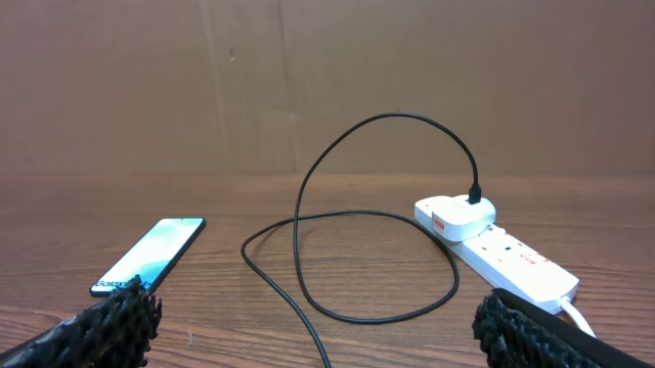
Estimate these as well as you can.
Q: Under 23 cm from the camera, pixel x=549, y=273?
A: No
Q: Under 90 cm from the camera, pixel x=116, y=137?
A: Yes
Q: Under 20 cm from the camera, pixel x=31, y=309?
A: No
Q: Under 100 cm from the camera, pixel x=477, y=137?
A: Yes
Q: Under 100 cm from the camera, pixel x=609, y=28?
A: Yes
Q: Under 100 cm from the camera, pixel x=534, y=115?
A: Yes
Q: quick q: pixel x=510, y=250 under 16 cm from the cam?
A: No
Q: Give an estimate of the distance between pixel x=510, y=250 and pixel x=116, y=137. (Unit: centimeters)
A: I get 74.7 cm.
